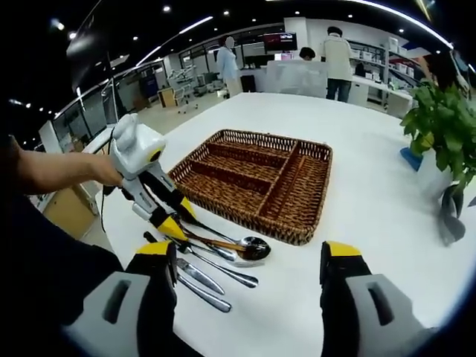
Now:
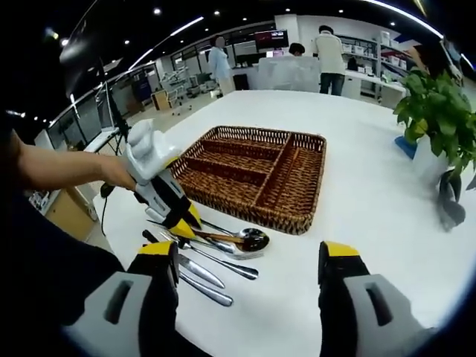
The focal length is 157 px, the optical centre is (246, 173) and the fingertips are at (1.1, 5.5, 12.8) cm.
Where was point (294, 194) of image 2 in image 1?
[297, 204]
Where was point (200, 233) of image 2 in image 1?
[202, 238]
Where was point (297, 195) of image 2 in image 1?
[300, 205]
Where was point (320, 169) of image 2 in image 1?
[326, 180]
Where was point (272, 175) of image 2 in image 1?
[277, 183]
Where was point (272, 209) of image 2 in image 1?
[275, 219]
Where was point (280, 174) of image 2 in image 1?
[285, 182]
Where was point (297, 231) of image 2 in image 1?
[298, 242]
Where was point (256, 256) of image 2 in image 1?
[257, 265]
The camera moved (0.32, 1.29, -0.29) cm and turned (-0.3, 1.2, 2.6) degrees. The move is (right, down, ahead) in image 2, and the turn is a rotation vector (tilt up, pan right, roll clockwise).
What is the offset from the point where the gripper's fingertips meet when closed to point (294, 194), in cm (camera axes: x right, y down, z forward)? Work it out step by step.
Same point in image 1: (297, 204)
Lens distortion: small
Without the rotation = (297, 204) rotated by (0.3, -1.2, -2.6) degrees = (295, 201)
Parallax in y = 201 - 194 = 7 px, too small to triangulate
Depth by eye ≈ 30.4 cm
Right of the camera ≈ 9.6 cm
Down from the camera ≈ 4.2 cm
From the fingertips = (right, down, depth) - fingertips = (9.6, 4.2, 30.4) - (1.1, 5.5, 12.8) = (8.5, -1.3, 17.6) cm
Between the fingers? no
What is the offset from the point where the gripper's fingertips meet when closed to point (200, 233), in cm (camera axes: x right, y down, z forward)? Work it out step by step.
Same point in image 1: (202, 238)
Lens distortion: small
Without the rotation = (202, 238) rotated by (0.3, -1.2, -2.6) degrees = (202, 239)
Parallax in y = 239 - 233 = 6 px, too small to triangulate
Depth by eye ≈ 27.1 cm
Right of the camera ≈ -8.7 cm
Down from the camera ≈ 11.3 cm
From the fingertips = (right, down, depth) - fingertips = (-8.7, 11.3, 27.1) - (1.1, 5.5, 12.8) = (-9.8, 5.8, 14.3) cm
Between the fingers? no
